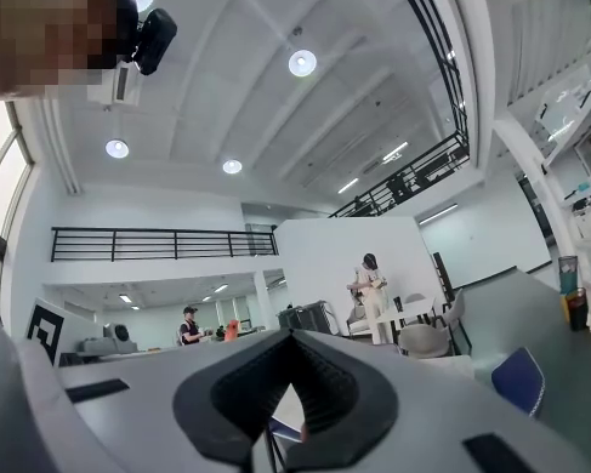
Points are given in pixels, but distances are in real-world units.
> Now find how far point x=387, y=169 is from point x=466, y=228. Round it.
4.8 meters
> Point x=324, y=146 further away than point x=466, y=228? Yes or no?
Yes
> What's the depth of point x=159, y=325 in this frame? Round it.
6.5 meters
> How far is point x=186, y=93 from point x=131, y=198? Round it.
3.2 meters
> Straight-line distance, point x=159, y=325 to point x=183, y=140? Round it.
7.6 meters
